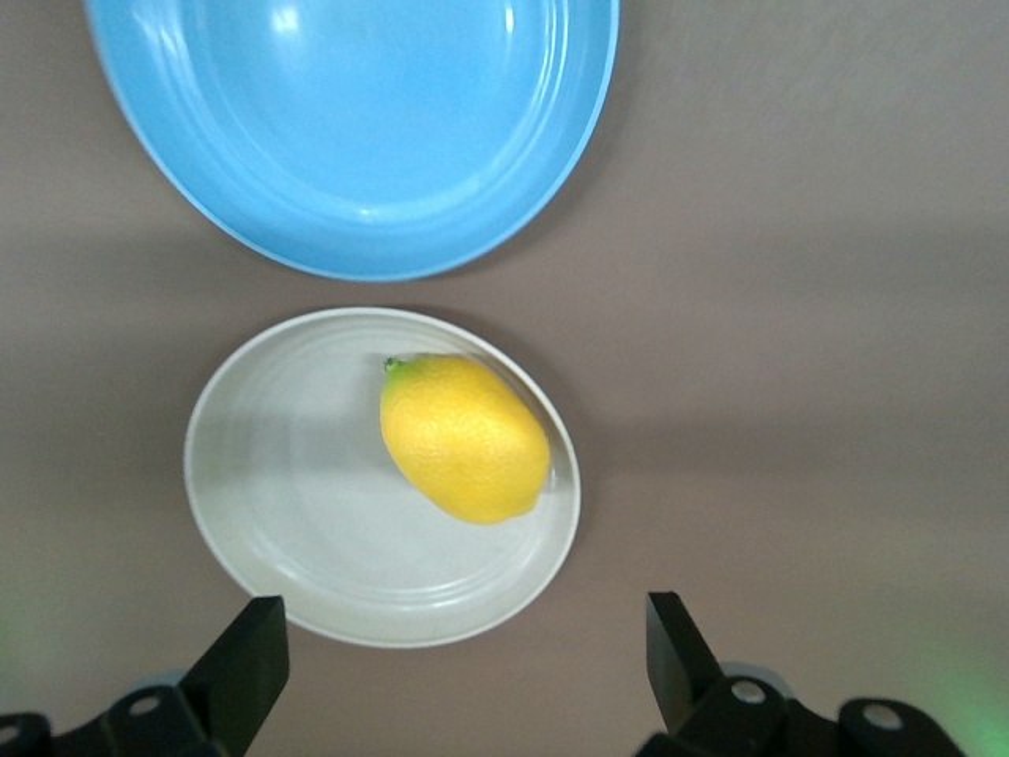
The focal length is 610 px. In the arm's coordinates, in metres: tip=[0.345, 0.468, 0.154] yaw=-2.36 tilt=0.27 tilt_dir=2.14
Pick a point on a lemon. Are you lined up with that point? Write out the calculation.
Lemon: pixel (465, 439)
Spot straight below the gripper: (494, 430)
Gap right in the image ≈ -0.011 m
Gap up in the image ≈ -0.003 m
Image right, in the arm's axes = (cos(yaw), sin(yaw)) = (cos(-2.36), sin(-2.36)) = (-0.710, -0.704)
Image up, in the arm's axes = (-sin(yaw), cos(yaw)) = (0.704, -0.710)
Move = gap right · image right + gap up · image up = -0.011 · (-0.710, -0.704) + (-0.003) · (0.704, -0.710) = (0.006, 0.010) m
Target = tip + move = (0.345, 0.468) + (0.006, 0.010) = (0.351, 0.478) m
Distance to move = √(0.006² + 0.010²) = 0.012 m
Lined up (within 0.02 m)? 0.012 < 0.02, so yes
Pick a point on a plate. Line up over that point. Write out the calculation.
Plate: pixel (300, 507)
Spot straight below the gripper: (494, 430)
Gap right in the image ≈ -0.111 m
Gap up in the image ≈ -0.070 m
Image right, in the arm's axes = (cos(yaw), sin(yaw)) = (cos(-2.36), sin(-2.36)) = (-0.710, -0.704)
Image up, in the arm's axes = (-sin(yaw), cos(yaw)) = (0.704, -0.710)
Move = gap right · image right + gap up · image up = -0.111 · (-0.710, -0.704) + (-0.070) · (0.704, -0.710) = (0.030, 0.128) m
Target = tip + move = (0.345, 0.468) + (0.030, 0.128) = (0.375, 0.596) m
Distance to move = √(0.030² + 0.128²) = 0.131 m
Lined up before moving (within 0.02 m)? 0.131 ≥ 0.02, so no
